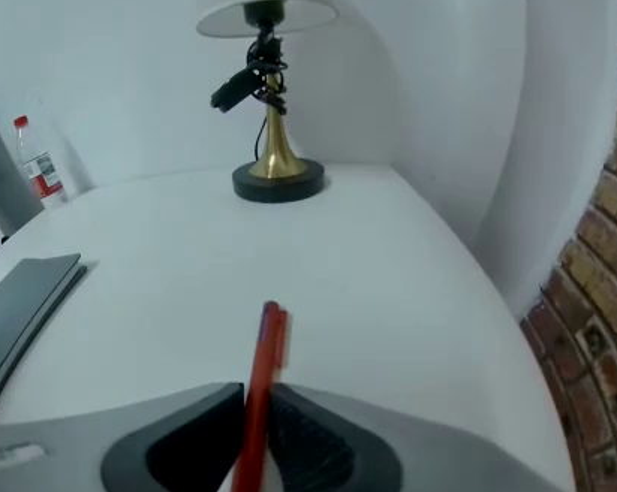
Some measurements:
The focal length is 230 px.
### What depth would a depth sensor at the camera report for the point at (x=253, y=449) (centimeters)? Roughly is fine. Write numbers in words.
Eight centimetres

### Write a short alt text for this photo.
A gripper holds a slim red object over a white table with a lamp standing at the far end.

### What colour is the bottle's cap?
Red.

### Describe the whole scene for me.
A dark gripper at the bottom of the view holds a slim red object over a white tabletop. A lamp with a cord wound around it stands at the back, with a plastic bottle and a flat grey item off to the left. The wall behind is white, and there is a brick pattern on the right.

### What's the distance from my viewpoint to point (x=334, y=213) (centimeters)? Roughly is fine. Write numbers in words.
Twenty-six centimetres

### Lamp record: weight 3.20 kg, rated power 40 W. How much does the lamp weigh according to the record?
The record gives the lamp's weight as 3.20 kg.

